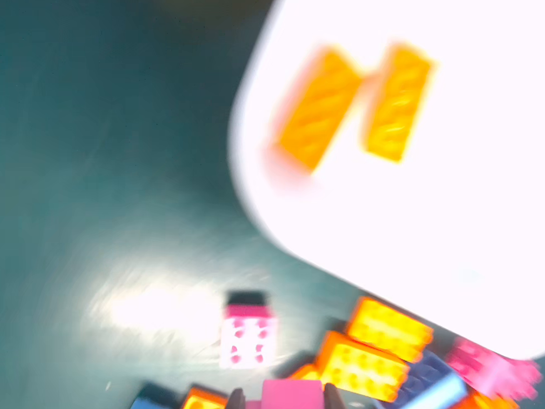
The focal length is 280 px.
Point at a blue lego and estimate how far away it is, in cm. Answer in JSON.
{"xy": [433, 387], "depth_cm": 21.9}
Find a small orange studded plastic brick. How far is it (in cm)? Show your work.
Location: (383, 328)
Edges: (382, 349), (399, 312)
Size in pixels = √((399 − 382)² + (349 − 312)²) = 41 px
Actual size ≈ 3.0 cm
Distance = focal length × actual size / size in pixels = 280 × 3.0 / 41 = 20.5 cm
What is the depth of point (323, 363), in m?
0.208
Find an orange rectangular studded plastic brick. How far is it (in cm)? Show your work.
Location: (408, 68)
Edges: (379, 96), (417, 109)
Size in pixels = √((417 − 379)² + (109 − 96)²) = 40 px
Actual size ≈ 2.6 cm
Distance = focal length × actual size / size in pixels = 280 × 2.6 / 40 = 18.2 cm
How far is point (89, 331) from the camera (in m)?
0.177
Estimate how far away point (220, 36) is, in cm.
16.0
